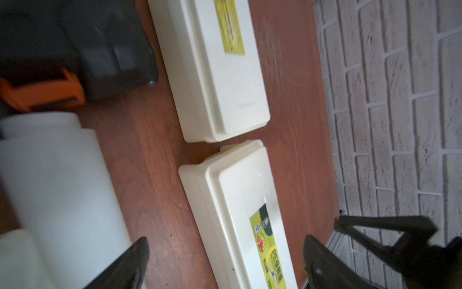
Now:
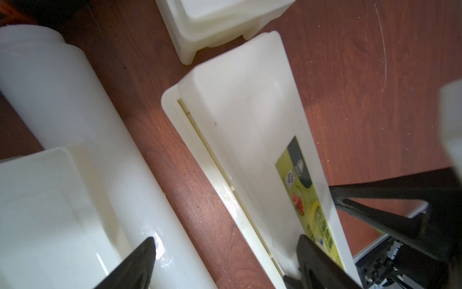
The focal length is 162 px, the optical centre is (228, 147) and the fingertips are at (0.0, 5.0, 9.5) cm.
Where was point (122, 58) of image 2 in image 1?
[138, 131]
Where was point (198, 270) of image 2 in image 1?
out of view
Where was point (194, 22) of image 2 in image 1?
[226, 134]
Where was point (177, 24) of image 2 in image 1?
[212, 131]
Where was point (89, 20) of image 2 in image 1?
[118, 101]
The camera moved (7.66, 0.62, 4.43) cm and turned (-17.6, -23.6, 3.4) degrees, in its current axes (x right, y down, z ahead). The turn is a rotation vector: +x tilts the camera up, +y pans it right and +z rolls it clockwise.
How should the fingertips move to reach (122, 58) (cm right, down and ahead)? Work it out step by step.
Match in image 1: (138, 131)
Lens distortion: small
Without the rotation = (138, 131) rotated by (17.6, 23.6, -3.4) degrees = (207, 86)
Parallax in x = 207 - 122 = 85 px
Pixels from centre = 207 - 228 = -21 px
Depth = (focal length × move right - pixels from centre × move ahead) / parallax = (162 × 7.66 - (-21) × 4.43) / 85 = (1240.92 - (-93.03)) / 85 = 1333.95 / 85 = 15.7 cm
Right of the camera ≈ -10.3 cm
Down from the camera ≈ -8.1 cm
From the fingertips = (right, down, depth) - fingertips = (-10.3, -8.1, 15.7) - (0.0, 5.0, 9.5) = (-10.3, -13.1, 6.2) cm
Between the fingers? no
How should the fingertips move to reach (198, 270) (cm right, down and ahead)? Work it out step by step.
Match in image 1: out of view, so can't triangulate
Depth ≈ 20.6 cm
Right of the camera ≈ -3.7 cm
Down from the camera ≈ 14.7 cm
From the fingertips = (right, down, depth) - fingertips = (-3.7, 14.7, 20.6) - (0.0, 5.0, 9.5) = (-3.7, 9.7, 11.1) cm
Between the fingers? no
